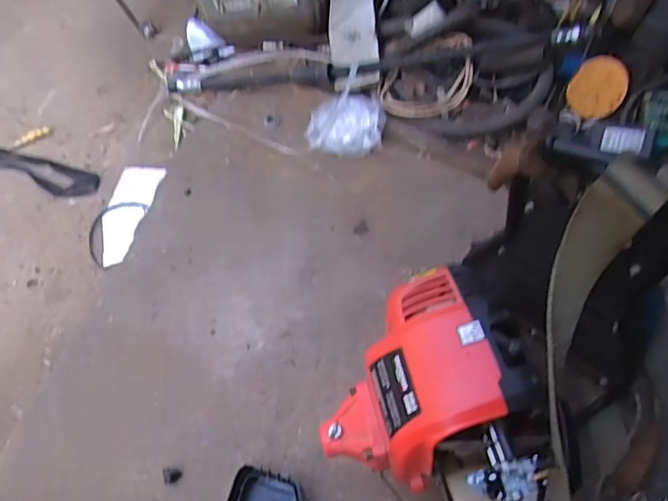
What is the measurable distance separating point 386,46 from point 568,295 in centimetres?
77.2

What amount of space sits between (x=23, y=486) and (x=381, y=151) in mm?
781

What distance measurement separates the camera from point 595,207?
0.409 meters

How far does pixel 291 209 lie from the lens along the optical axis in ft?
3.194

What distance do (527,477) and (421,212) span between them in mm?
557

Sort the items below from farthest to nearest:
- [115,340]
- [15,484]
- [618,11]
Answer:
1. [618,11]
2. [115,340]
3. [15,484]

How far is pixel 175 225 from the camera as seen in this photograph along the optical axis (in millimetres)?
967

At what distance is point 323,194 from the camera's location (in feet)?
3.210

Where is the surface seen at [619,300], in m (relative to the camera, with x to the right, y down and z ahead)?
(0.307, 0.054, 0.555)

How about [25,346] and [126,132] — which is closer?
[25,346]

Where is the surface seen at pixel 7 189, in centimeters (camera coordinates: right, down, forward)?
(-75.7, -14.0, 128.0)

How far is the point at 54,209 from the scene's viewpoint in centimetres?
120.8

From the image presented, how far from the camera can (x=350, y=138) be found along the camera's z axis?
0.987 m

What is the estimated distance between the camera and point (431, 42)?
1047mm

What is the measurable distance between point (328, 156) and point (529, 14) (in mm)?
472

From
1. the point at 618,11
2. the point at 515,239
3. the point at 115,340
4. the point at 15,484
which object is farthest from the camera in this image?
the point at 618,11

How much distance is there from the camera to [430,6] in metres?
1.026

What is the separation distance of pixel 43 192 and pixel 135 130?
0.823 feet

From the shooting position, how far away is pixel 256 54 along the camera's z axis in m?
1.191

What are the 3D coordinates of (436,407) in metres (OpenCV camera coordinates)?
(0.092, 0.141, 0.468)

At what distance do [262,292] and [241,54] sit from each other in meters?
0.604

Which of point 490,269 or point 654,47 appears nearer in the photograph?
point 490,269

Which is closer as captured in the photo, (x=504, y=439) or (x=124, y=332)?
(x=504, y=439)
